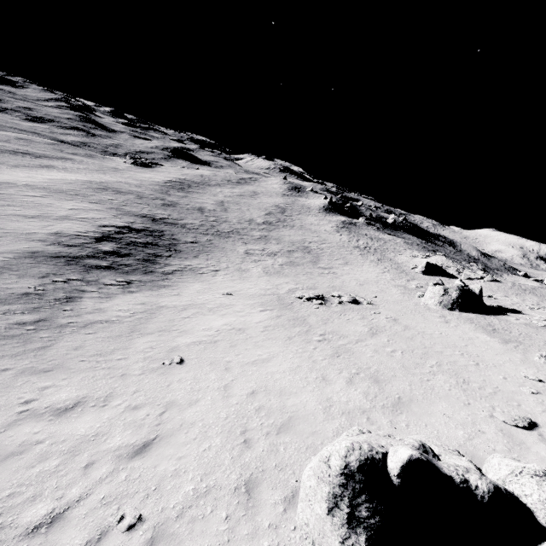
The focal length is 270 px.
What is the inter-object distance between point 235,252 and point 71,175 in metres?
50.4

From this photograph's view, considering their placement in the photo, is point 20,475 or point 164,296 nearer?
point 20,475

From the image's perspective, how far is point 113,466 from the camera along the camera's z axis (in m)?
7.23

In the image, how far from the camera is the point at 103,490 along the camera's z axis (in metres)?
6.58

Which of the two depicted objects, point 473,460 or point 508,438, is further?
point 508,438

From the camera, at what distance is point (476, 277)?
142 ft

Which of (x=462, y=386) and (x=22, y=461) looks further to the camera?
(x=462, y=386)

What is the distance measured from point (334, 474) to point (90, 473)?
20.5ft

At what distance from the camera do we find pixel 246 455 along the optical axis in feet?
25.5

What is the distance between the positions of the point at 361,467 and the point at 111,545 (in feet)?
17.4

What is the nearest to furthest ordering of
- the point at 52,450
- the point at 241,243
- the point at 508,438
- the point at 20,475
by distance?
1. the point at 20,475
2. the point at 52,450
3. the point at 508,438
4. the point at 241,243

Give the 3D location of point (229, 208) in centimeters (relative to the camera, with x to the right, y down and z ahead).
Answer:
(-1158, -1697, 7194)

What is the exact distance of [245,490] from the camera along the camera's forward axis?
22.3 feet

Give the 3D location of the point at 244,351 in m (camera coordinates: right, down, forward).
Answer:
(-1.47, 4.00, 14.00)

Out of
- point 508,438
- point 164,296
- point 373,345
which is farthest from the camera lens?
point 164,296

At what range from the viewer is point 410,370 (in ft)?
41.9

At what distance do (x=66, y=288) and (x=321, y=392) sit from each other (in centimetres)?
1727

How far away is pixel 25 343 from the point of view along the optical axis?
1195 centimetres

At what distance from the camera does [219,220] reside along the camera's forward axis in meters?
57.5

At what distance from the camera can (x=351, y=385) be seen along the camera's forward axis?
1134cm

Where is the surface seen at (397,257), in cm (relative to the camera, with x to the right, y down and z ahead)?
(2544, -321, 5556)

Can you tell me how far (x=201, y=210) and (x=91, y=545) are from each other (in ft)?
201

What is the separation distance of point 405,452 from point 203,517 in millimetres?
4688
